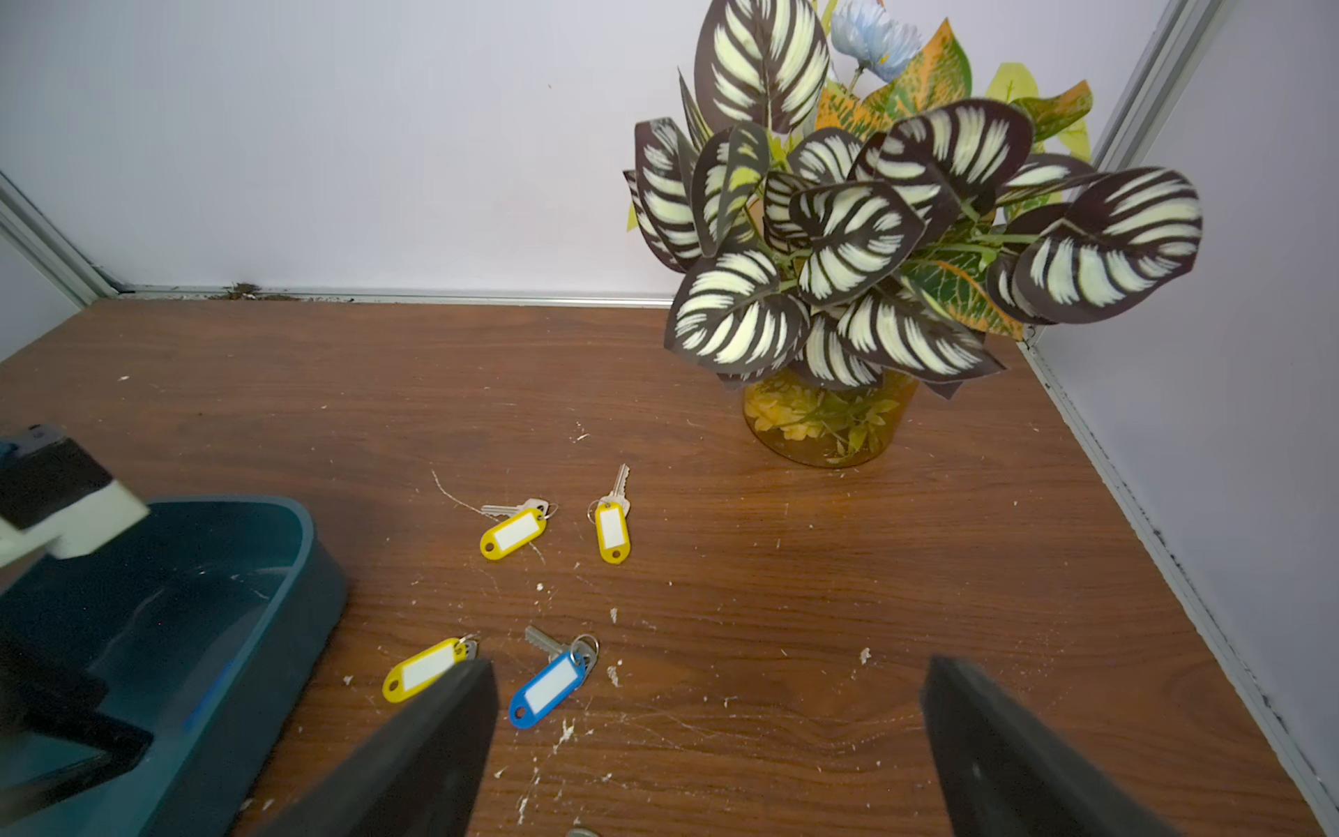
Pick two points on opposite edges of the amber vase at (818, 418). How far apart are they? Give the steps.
Physical size ~ 13.0 cm
Edges: (745, 417), (901, 420)
Size in the image = sqrt((901 - 745)**2 + (420 - 417)**2) = 156 px
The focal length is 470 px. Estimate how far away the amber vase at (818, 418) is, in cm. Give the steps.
Depth = focal length * physical size / size in the image = 470 * 13.0 / 156 = 39.2 cm
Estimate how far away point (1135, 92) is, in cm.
42.4
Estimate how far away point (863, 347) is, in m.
0.194
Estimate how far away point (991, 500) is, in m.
0.386
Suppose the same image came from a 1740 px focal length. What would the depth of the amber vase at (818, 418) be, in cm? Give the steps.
Depth = focal length * physical size / size in the image = 1740 * 13.0 / 156 = 145.0 cm
